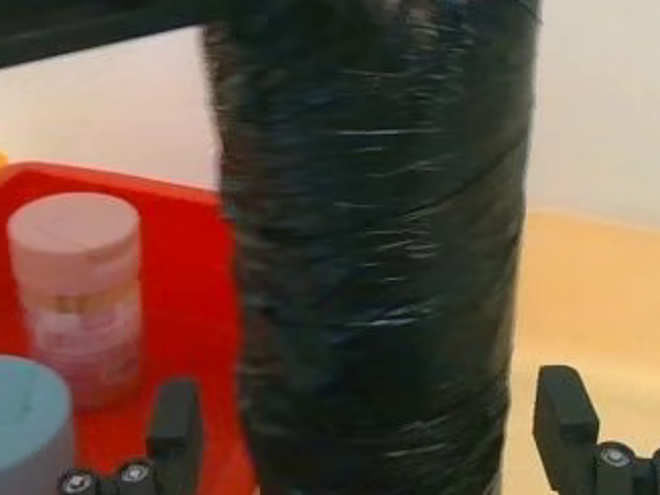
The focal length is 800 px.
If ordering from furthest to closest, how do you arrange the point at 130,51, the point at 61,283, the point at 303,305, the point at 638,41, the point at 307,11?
the point at 130,51, the point at 638,41, the point at 61,283, the point at 303,305, the point at 307,11

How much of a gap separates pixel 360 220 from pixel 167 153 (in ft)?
1.33

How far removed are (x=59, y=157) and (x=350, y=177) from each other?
17.73 inches

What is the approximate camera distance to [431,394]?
0.12 m

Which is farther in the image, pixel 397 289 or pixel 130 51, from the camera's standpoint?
pixel 130 51

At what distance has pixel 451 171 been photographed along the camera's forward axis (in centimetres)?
10.4

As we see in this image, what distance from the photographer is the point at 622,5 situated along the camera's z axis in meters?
0.38

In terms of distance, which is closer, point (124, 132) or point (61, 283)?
point (61, 283)

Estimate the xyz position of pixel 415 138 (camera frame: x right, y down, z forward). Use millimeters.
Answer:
(11, -14, 100)

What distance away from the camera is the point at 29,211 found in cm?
32.4

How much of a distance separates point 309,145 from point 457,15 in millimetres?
24

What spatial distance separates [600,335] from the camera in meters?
0.40

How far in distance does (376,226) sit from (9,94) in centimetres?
45.9

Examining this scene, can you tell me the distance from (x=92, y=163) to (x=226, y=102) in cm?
42.9

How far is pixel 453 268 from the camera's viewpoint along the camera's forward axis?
4.37 inches

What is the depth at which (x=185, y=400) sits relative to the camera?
0.548 ft

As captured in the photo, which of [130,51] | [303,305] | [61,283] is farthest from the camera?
[130,51]

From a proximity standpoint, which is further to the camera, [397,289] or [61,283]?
[61,283]

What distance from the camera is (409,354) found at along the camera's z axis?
114 millimetres

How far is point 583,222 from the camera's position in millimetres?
376

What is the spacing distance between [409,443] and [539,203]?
1.124ft

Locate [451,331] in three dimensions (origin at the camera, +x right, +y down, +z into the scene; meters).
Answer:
(0.018, 0.012, 0.115)

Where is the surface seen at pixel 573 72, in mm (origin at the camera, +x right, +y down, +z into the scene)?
(123, -89, 400)
